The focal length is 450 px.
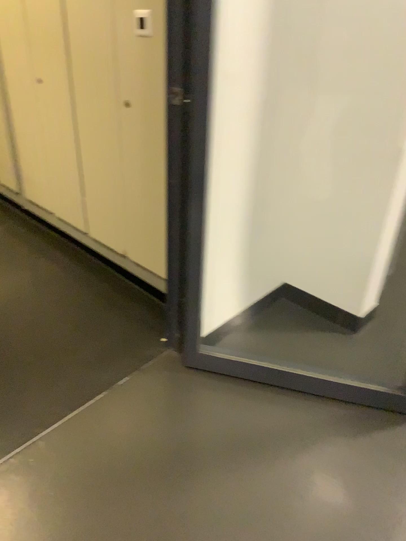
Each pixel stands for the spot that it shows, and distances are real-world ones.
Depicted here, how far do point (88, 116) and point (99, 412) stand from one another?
1336 millimetres

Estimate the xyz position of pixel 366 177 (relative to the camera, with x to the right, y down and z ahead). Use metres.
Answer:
(0.69, -0.37, 1.90)

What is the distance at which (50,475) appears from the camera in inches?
58.7

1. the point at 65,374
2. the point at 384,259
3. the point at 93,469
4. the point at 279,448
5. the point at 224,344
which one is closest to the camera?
the point at 93,469

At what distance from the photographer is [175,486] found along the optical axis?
1.48 meters

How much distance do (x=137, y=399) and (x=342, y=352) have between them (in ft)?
3.15

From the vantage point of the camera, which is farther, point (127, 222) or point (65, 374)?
point (127, 222)

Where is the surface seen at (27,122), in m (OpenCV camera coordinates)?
(-1.00, -0.82, 2.58)

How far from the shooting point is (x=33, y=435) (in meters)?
1.62

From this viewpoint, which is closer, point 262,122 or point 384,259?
point 262,122

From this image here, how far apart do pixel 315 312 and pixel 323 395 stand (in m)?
0.60

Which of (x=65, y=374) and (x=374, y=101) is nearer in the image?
(x=374, y=101)

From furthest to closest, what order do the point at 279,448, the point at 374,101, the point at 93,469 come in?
the point at 374,101 → the point at 279,448 → the point at 93,469

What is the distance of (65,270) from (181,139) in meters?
1.38

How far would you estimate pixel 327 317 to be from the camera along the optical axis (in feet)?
7.60

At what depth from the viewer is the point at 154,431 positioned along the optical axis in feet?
5.45

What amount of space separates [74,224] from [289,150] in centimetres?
130

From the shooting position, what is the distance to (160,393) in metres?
1.82

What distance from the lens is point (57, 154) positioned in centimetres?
245

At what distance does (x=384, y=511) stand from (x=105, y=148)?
1822 mm

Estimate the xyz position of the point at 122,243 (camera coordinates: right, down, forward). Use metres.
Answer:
(-0.41, -0.11, 2.31)

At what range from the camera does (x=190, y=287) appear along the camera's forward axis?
5.83ft

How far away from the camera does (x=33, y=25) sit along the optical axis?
2.20 m
